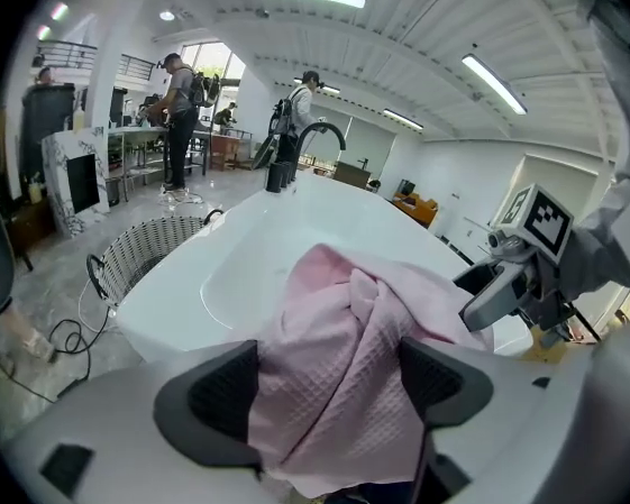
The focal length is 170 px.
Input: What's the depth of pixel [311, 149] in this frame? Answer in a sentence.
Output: I'd estimate 5.41m.
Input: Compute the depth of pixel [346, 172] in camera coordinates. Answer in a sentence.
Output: The depth is 2.14m.
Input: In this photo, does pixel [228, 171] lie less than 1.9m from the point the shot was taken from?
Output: Nope
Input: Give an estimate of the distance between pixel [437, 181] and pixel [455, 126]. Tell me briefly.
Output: About 1.64m apart.
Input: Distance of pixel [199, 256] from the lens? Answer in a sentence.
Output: The depth is 0.19m.
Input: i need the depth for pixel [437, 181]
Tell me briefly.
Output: Around 4.05m.
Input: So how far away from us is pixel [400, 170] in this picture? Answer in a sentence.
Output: I'd estimate 5.36m.
